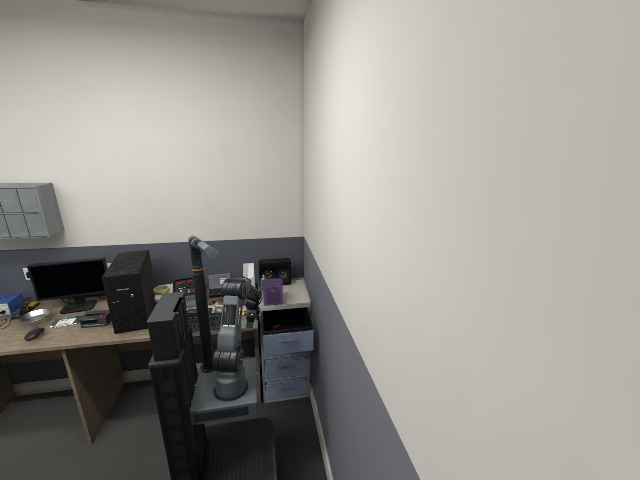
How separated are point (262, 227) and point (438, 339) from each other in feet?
5.89

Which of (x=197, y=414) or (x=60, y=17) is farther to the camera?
(x=60, y=17)

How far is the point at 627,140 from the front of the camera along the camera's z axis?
0.28 metres

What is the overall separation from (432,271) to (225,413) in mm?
1226

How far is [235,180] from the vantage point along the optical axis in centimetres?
210.6

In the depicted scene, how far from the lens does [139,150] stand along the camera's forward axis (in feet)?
6.36

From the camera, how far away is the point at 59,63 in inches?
68.02

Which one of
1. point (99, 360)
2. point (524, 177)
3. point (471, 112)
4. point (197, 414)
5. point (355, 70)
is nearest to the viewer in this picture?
point (524, 177)

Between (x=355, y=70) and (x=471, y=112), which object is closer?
(x=471, y=112)

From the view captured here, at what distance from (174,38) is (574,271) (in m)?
2.19

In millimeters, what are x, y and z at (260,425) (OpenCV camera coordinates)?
(-342, 1067, 1790)

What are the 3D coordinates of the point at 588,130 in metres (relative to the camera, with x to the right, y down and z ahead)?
(0.265, -0.108, 0.307)

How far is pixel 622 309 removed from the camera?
285 millimetres

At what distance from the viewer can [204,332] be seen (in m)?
1.50

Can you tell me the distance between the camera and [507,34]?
398 millimetres

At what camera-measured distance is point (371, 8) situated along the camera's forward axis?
83.8cm

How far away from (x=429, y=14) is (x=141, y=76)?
72.66 inches

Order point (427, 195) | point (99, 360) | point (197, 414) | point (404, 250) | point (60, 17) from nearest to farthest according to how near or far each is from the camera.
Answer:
point (427, 195)
point (404, 250)
point (197, 414)
point (60, 17)
point (99, 360)

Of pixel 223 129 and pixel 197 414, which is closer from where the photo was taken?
pixel 197 414

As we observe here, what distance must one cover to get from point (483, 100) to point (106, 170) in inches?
85.58

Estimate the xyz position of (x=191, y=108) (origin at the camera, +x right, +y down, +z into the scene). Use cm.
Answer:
(-79.3, -81.1, 192.1)

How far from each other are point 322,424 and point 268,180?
5.274 ft

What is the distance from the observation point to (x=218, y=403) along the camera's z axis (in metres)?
1.38
